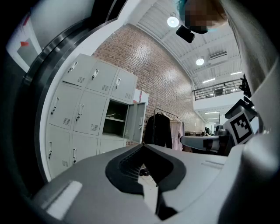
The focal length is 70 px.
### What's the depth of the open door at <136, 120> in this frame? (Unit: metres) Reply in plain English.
Along the camera's viewing axis, the open door at <136, 120> is 0.684 m out.

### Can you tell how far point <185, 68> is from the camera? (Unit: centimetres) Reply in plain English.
The distance from the camera to point <185, 68> is 367.2 cm.

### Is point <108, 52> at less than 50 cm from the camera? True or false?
False.

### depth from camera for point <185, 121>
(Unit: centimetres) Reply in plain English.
The depth of point <185, 121> is 278.3 cm.

